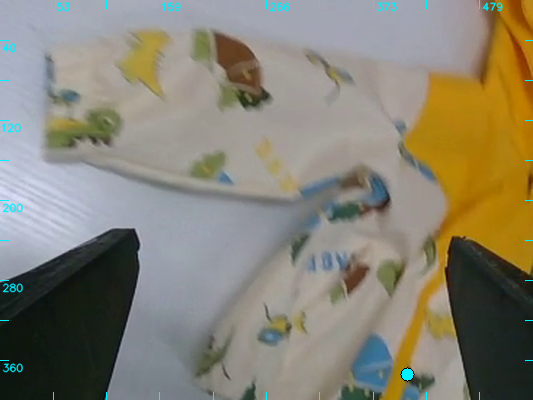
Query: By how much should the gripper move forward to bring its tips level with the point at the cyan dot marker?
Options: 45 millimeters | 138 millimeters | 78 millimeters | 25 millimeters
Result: 78 millimeters
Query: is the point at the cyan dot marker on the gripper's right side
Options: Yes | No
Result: Yes
